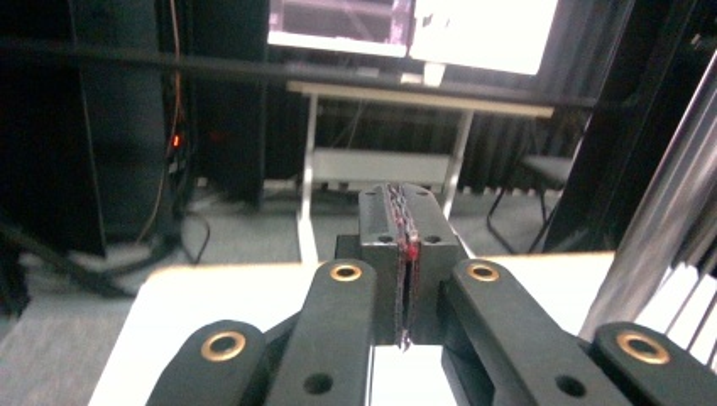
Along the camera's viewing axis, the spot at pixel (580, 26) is 6.9ft out.
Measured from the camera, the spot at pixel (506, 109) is 3.9ft away.
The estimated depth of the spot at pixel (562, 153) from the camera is 7.9ft.
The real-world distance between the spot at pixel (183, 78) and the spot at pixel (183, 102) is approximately 0.4ft.
